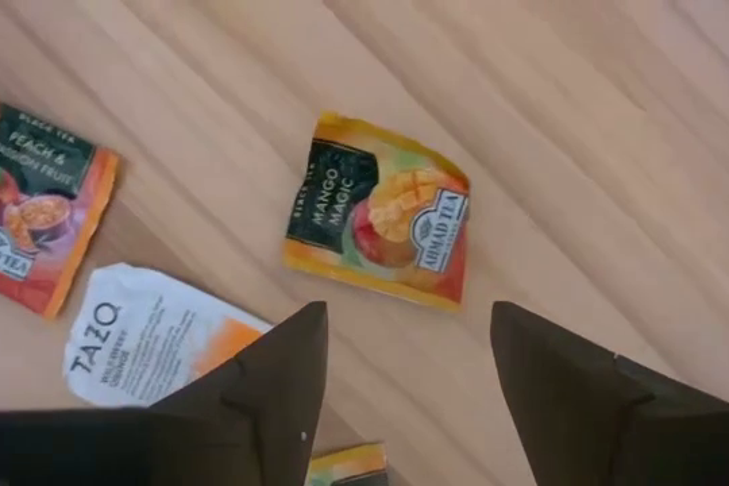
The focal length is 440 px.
[INFO] the mango tea sachet at pixel <380, 212> axial distance ahead of gripper (cm): 6.3
[INFO] wrist-cam vertical offset from the tool axis to the mango tea sachet at pixel <380, 212> (cm; count down as positive): -1.0
[INFO] lateral correction for the mango tea sachet at pixel <380, 212> (cm; positive means right): -0.8
